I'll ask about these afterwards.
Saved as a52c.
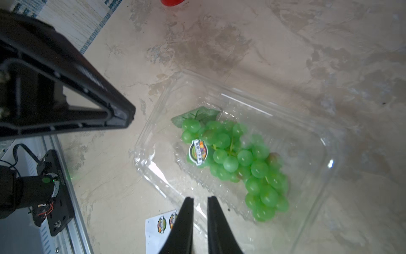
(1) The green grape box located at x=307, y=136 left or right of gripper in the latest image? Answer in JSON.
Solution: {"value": "right"}
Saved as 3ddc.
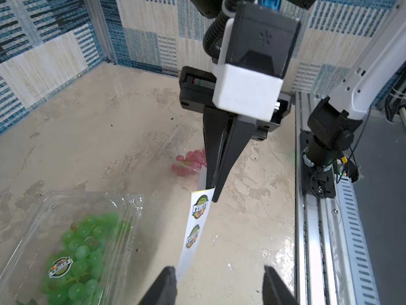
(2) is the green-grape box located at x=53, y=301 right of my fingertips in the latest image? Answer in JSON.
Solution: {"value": false}
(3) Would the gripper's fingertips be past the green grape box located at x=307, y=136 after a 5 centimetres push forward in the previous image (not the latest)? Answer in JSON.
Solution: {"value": false}
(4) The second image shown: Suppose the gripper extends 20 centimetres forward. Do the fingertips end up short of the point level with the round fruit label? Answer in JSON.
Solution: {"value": false}
